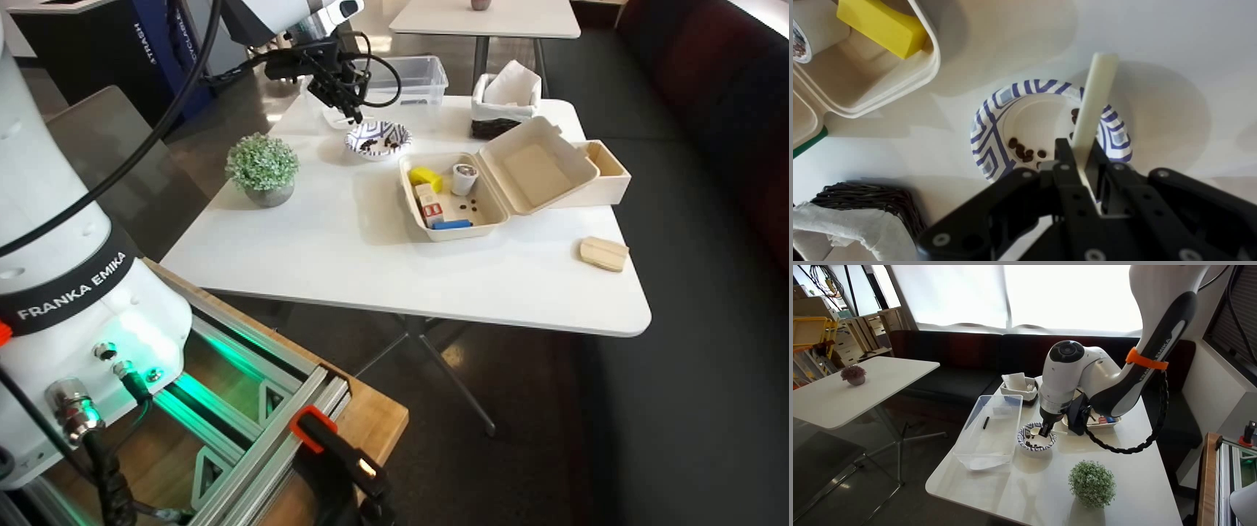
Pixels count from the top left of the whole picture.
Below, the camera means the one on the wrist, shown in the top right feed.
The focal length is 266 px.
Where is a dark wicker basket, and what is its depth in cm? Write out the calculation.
Pixel: (873, 198)
Edge pixels: (830, 185), (923, 218)
Size in pixels = √((923 − 830)² + (218 − 185)²) = 99 px
True size ≈ 13.4 cm
Depth = focal length × true size / size in pixels = 266 × 13.4 / 99 = 36.0 cm
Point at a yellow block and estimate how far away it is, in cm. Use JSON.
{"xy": [883, 29], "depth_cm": 21.3}
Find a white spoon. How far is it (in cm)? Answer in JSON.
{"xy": [1095, 103], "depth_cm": 14.1}
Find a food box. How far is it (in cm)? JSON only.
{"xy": [934, 61], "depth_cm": 21.3}
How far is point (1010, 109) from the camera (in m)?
0.264
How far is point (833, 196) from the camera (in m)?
0.359
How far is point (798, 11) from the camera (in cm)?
21.0
